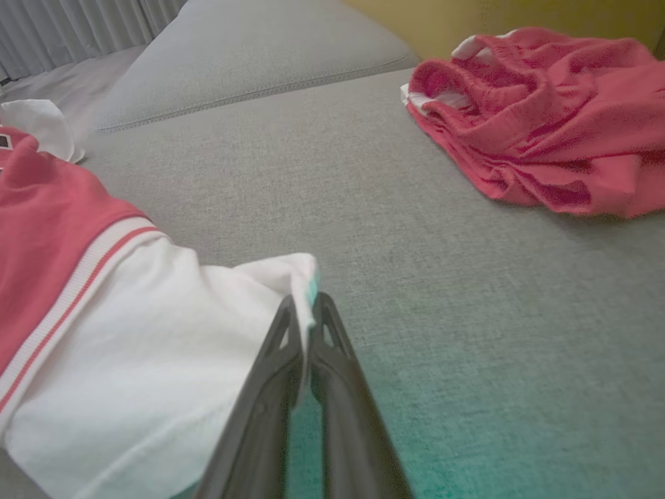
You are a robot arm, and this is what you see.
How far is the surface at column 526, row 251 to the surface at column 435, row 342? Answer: 0.063 metres or so.
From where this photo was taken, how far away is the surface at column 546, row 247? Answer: About 0.155 metres from the camera.
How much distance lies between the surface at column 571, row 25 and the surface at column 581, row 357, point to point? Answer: Somewhere around 0.524 metres.
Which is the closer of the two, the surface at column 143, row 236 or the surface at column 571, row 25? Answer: The surface at column 143, row 236 is nearer.
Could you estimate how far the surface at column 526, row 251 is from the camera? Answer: It's roughly 0.154 metres from the lens.
